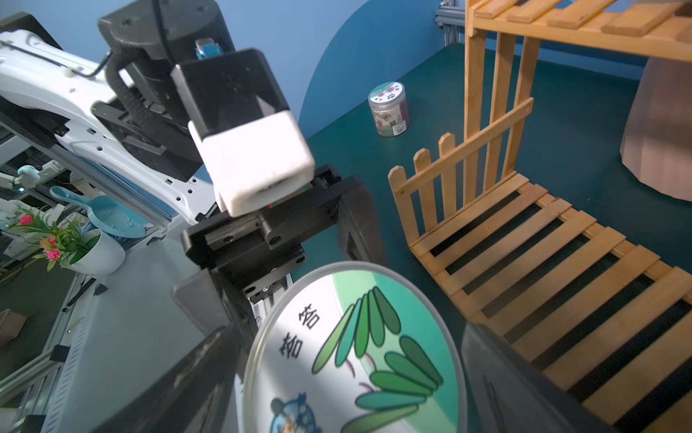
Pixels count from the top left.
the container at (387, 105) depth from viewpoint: 21.0 inches
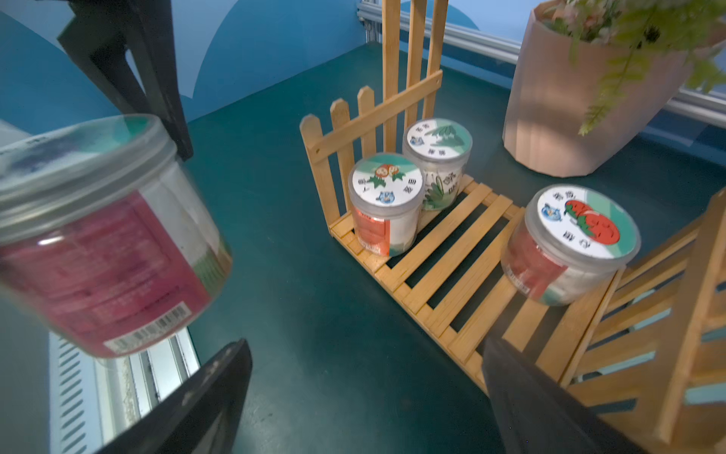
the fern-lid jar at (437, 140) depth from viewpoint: 12.6 inches
